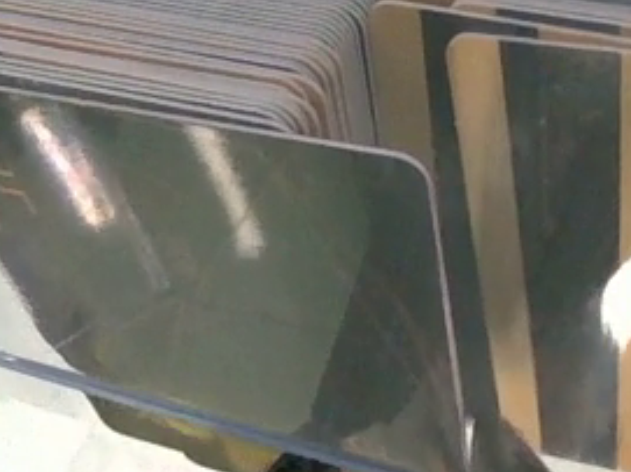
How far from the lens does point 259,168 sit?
9.8 cm

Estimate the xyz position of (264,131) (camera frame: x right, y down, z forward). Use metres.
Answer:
(-0.005, -0.010, 0.099)

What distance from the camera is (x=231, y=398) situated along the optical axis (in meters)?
0.09

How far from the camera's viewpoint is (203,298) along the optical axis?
0.10 m

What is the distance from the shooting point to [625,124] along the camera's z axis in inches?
4.18

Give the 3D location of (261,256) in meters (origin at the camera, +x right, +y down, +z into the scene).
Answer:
(-0.005, 0.002, 0.096)

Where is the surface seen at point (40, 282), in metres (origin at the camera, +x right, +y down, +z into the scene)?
(-0.026, 0.005, 0.099)

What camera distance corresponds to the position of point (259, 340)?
0.307 feet

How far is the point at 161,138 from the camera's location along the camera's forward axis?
0.333ft

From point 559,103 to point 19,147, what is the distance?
0.185 ft

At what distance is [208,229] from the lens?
98mm

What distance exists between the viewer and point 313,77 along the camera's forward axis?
0.338 feet

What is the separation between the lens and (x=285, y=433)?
8.9 centimetres
